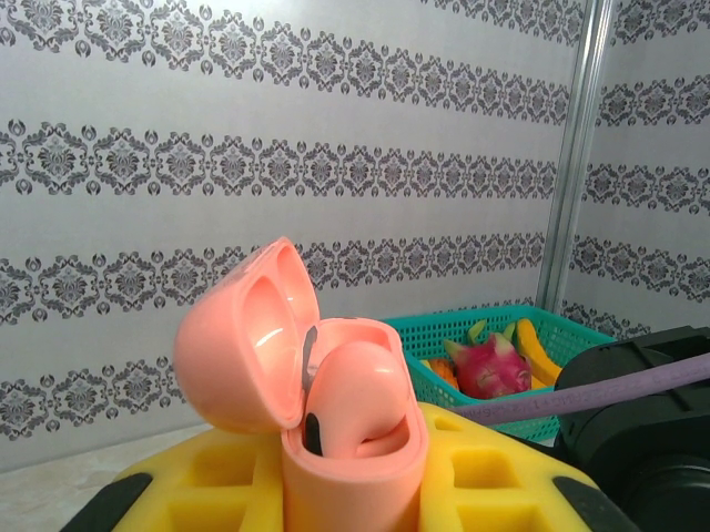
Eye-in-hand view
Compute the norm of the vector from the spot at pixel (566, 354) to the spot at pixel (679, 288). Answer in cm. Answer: 20.5
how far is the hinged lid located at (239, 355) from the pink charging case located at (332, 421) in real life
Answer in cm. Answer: 1.9
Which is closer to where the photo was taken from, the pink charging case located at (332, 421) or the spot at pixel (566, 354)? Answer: pink charging case located at (332, 421)
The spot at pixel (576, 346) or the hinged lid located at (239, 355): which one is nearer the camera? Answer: hinged lid located at (239, 355)
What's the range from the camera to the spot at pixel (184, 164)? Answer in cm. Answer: 49.9
